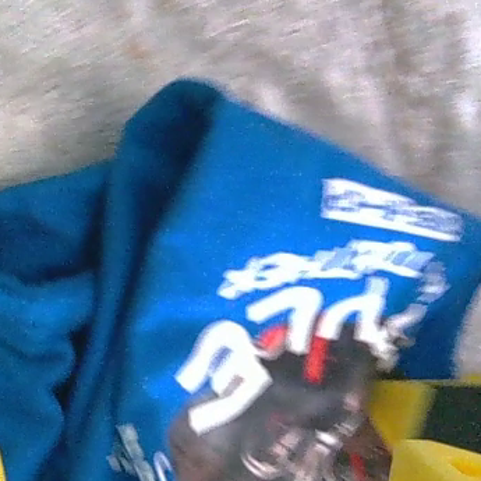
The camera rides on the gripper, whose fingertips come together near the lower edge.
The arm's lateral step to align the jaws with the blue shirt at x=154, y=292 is 1.1 centimetres to the left.
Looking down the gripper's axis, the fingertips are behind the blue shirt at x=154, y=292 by 5.8 centimetres.
